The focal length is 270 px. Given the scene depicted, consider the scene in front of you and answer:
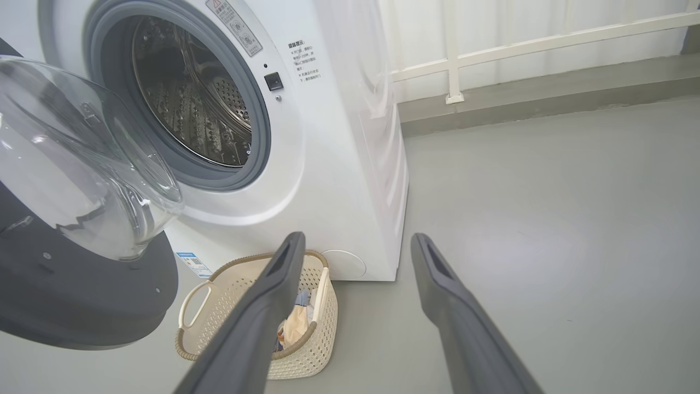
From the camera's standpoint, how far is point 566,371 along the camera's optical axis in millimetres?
385

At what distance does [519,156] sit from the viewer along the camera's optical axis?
826 millimetres

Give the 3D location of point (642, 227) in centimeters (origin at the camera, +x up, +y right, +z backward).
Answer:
(-5.8, 60.2, -52.2)

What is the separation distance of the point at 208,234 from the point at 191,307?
0.277m

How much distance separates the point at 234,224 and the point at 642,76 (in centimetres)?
137.2

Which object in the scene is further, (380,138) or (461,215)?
(461,215)

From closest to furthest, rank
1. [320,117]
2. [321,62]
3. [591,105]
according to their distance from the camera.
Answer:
[321,62], [320,117], [591,105]

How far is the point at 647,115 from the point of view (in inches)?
31.32

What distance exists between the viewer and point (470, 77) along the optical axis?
114.6cm

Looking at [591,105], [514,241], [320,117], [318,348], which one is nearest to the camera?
[320,117]

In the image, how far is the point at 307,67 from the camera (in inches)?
13.07

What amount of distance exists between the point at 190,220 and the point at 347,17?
0.516 meters

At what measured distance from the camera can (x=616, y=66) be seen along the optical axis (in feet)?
3.153

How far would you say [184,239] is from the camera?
655 mm

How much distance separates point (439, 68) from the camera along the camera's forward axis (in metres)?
1.027

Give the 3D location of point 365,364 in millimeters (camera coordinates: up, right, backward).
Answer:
(-294, 30, -477)

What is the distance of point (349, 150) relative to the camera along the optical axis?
0.393m

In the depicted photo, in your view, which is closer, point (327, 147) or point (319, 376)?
point (327, 147)

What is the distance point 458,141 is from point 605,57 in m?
0.671

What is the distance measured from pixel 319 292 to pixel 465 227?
411 mm

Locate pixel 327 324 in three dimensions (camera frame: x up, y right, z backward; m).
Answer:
(-0.221, -0.036, -0.472)

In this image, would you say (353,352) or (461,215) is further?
(461,215)

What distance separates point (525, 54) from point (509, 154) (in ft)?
1.701
